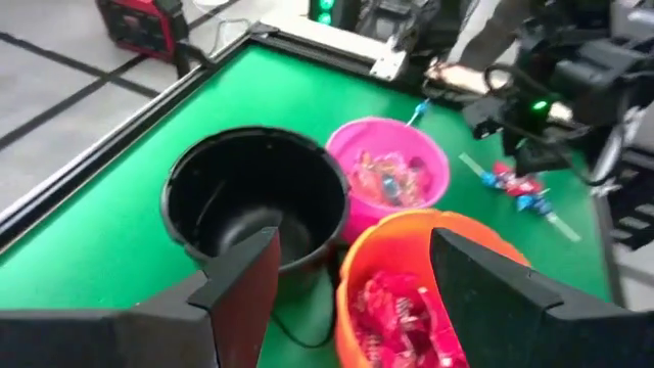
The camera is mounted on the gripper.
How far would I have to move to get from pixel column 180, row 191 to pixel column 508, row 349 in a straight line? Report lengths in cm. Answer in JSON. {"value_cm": 32.5}
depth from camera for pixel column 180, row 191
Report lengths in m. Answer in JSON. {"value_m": 0.332}
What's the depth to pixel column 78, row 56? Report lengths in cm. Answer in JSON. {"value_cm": 206.4}
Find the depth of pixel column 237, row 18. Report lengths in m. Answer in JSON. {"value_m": 2.648}
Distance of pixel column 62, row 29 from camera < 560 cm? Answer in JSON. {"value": true}
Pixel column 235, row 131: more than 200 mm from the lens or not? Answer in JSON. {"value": true}
